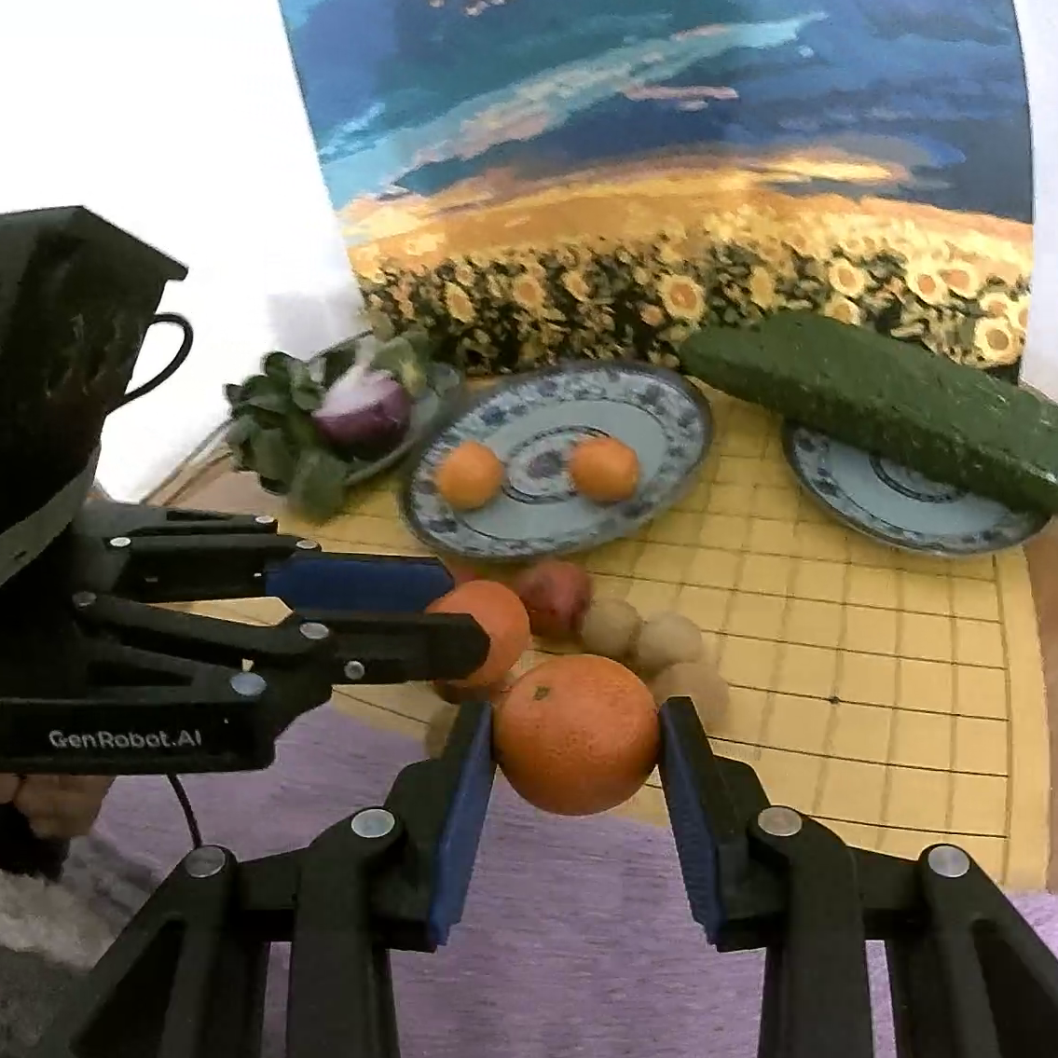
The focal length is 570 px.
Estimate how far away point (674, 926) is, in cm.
14.5
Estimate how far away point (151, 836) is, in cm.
19.6
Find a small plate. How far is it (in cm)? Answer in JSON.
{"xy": [882, 498], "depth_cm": 24.2}
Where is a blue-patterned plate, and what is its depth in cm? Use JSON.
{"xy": [534, 418], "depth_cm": 35.1}
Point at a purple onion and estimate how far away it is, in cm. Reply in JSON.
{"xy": [364, 418], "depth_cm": 32.7}
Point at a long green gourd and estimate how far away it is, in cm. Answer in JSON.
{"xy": [917, 409], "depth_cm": 21.4}
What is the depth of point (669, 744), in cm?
10.3
